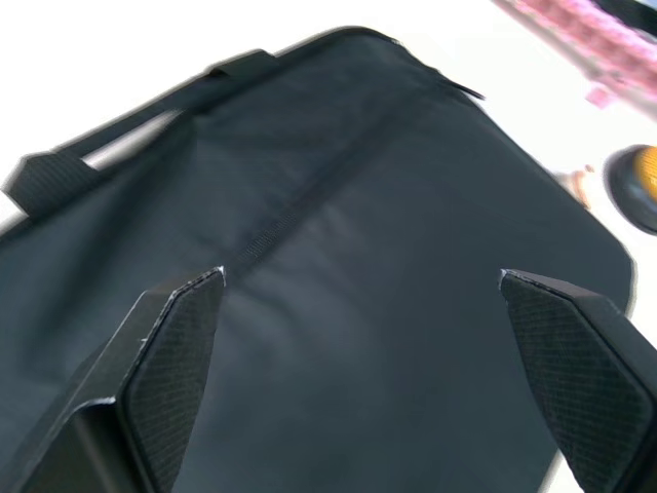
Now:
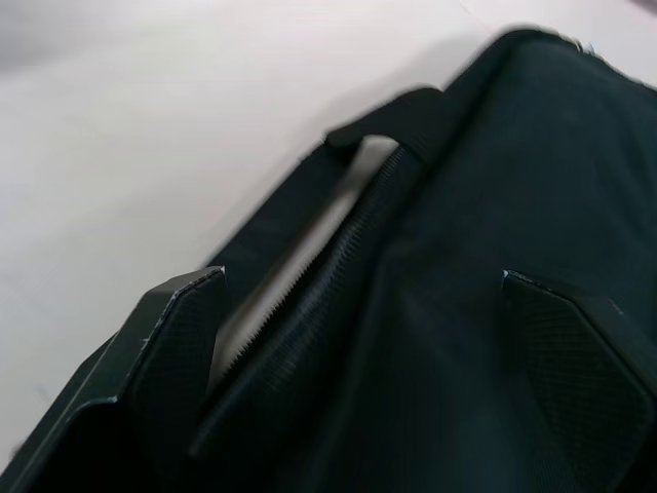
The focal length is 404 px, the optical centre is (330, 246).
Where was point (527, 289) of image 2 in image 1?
on the gripper
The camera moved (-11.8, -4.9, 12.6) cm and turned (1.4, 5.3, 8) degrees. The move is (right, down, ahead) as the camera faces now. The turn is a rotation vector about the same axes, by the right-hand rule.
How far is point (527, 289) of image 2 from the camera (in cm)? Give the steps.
Same point in image 1: it moves with the camera, so can't triangulate
Depth ~ 8.9 cm
